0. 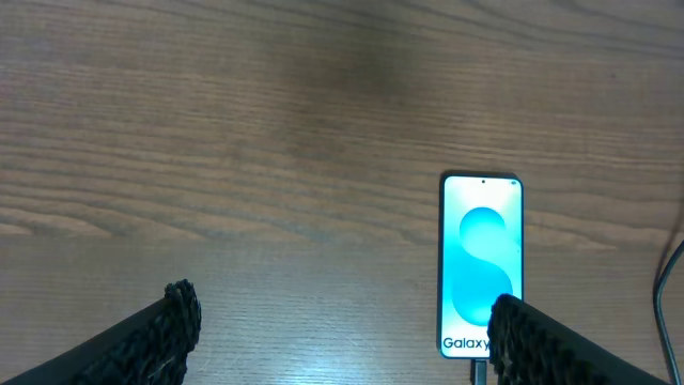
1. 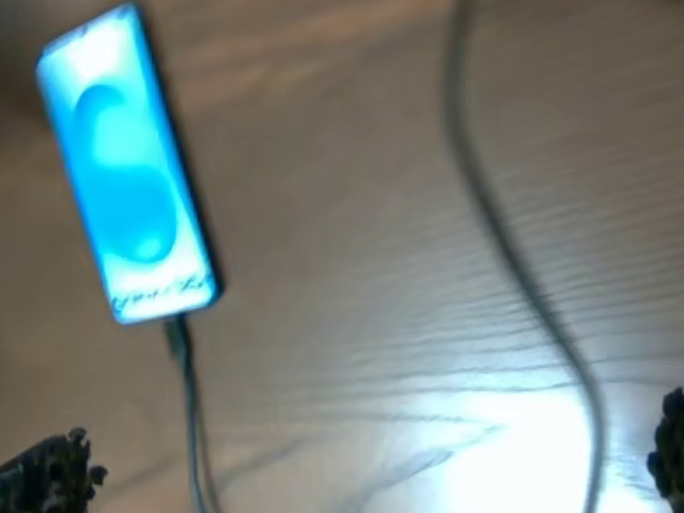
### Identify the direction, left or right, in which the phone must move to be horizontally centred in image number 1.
right

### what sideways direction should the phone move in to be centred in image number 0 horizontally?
left

